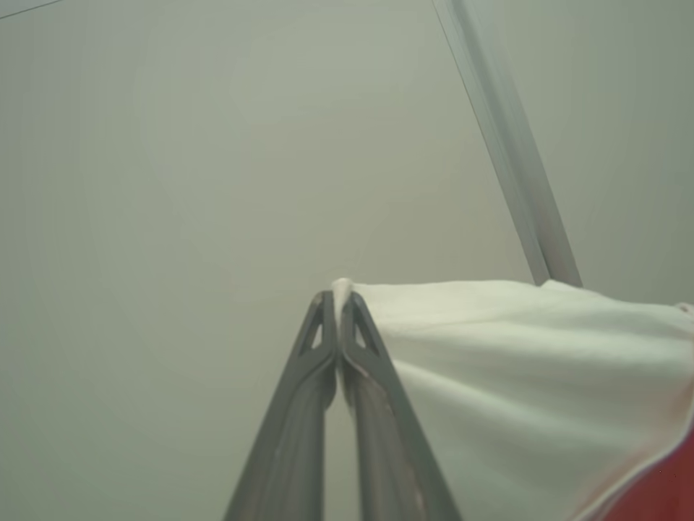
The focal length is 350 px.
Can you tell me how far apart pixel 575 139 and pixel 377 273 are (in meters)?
0.369

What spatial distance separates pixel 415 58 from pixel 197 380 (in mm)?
503

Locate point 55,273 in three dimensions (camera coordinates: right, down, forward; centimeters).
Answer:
(-32.2, 1.4, 37.7)

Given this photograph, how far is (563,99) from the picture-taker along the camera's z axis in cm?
52.8

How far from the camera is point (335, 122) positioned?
463mm

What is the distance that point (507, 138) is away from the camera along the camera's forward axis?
0.508m

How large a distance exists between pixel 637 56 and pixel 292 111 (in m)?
0.563

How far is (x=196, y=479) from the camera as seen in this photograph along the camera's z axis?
389 millimetres

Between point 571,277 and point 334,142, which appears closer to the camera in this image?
point 334,142

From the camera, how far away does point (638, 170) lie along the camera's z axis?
1.807ft

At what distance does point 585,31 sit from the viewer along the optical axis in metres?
0.542

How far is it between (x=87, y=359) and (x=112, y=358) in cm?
2.5

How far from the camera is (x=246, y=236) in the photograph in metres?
0.428

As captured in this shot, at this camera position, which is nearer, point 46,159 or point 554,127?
point 46,159

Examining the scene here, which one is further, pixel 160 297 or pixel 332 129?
pixel 332 129

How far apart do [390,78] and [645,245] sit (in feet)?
1.548

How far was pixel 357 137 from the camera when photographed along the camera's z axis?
1.534 feet

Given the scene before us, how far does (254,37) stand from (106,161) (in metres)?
0.237

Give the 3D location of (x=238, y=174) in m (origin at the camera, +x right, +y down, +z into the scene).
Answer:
(-0.131, -0.104, 0.432)

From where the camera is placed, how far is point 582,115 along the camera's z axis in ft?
1.752

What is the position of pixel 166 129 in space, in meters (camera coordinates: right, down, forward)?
(-0.214, -0.156, 0.420)
